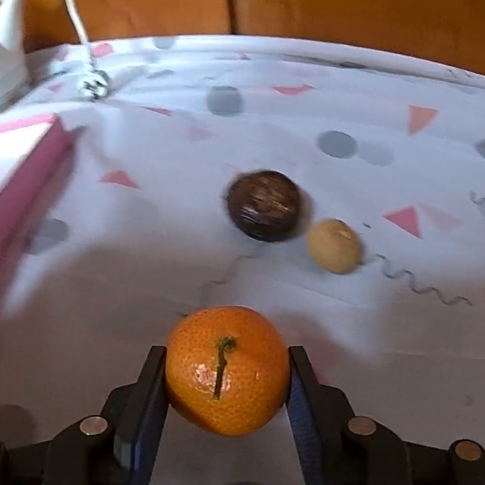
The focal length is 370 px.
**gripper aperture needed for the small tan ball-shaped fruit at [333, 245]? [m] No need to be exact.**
0.03 m

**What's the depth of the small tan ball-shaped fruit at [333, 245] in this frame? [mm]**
169 mm

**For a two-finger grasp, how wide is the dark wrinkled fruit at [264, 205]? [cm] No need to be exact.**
4 cm

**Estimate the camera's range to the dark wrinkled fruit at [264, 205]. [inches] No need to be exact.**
7 in

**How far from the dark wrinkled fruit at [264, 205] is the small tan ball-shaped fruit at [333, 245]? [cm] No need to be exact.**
4 cm

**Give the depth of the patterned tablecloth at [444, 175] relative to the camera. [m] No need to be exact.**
0.23 m

